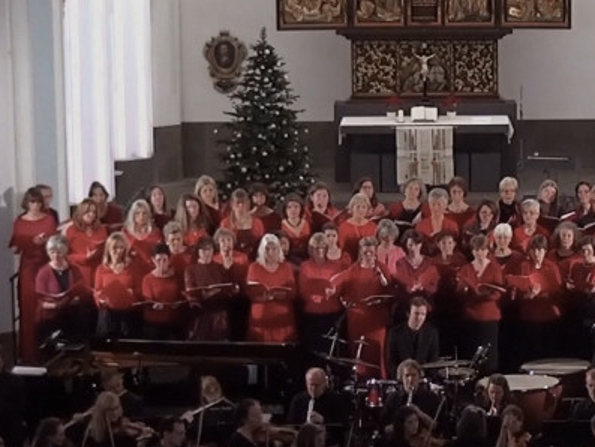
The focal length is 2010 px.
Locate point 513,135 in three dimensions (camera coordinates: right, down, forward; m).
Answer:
(3.04, -1.24, 28.22)

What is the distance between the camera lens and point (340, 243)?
17.3 m

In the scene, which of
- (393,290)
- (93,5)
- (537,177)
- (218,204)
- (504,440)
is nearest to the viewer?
(504,440)

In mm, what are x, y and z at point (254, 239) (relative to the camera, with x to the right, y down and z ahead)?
(-376, 138, 17616)

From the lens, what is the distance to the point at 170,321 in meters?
15.7

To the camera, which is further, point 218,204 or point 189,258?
point 218,204

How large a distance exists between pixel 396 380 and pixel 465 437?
2058 millimetres

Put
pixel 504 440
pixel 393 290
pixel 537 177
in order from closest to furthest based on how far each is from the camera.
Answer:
1. pixel 504 440
2. pixel 393 290
3. pixel 537 177

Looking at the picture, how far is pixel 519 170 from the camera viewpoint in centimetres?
2885

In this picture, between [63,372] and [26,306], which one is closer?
[63,372]

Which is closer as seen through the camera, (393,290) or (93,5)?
(393,290)

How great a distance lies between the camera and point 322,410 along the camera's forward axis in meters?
13.3

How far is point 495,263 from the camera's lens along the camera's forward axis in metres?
16.0

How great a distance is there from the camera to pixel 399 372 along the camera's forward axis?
43.9 ft

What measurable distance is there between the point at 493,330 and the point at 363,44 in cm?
1316

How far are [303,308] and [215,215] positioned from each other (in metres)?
2.87

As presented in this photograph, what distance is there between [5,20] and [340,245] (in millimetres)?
3801

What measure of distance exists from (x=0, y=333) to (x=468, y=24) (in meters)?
11.7

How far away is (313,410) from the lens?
1322 cm

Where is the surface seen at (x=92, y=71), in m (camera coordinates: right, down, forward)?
(-2.38, -1.77, 23.63)

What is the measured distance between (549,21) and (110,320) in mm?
13350

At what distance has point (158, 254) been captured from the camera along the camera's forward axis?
15.8 m

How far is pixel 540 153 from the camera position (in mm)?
30224
